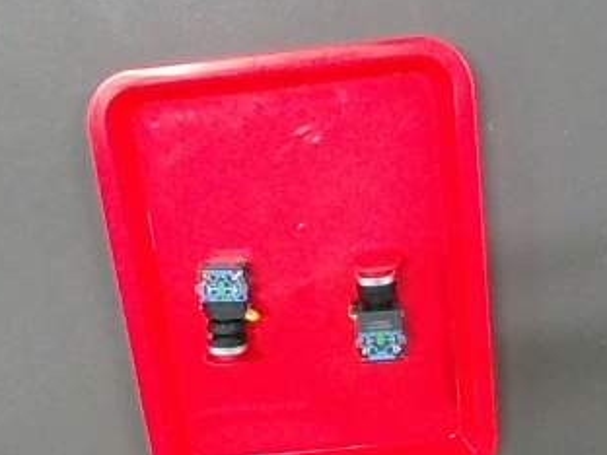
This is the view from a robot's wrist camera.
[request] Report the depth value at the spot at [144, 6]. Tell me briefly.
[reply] It's 54.6 cm away.
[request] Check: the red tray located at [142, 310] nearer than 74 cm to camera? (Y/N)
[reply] Y
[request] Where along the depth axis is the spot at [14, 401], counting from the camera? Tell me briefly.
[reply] It's roughly 61.4 cm from the lens.
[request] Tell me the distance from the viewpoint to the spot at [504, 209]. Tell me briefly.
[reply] 55.5 cm from the camera.
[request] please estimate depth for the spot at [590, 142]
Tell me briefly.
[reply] 54.0 cm from the camera.
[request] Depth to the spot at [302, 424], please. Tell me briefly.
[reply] The depth is 60.0 cm.
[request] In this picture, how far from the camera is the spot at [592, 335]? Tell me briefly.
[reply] Maybe 56.9 cm.
